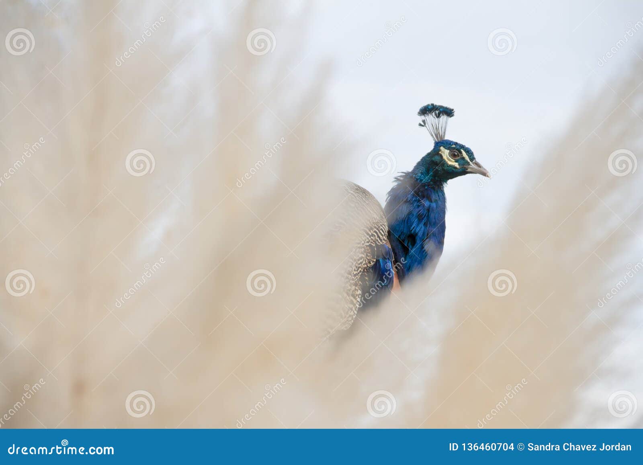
(1) I want to know how far the peacock body is from the camera. Use metres. Digits only.
Solution: 1.172
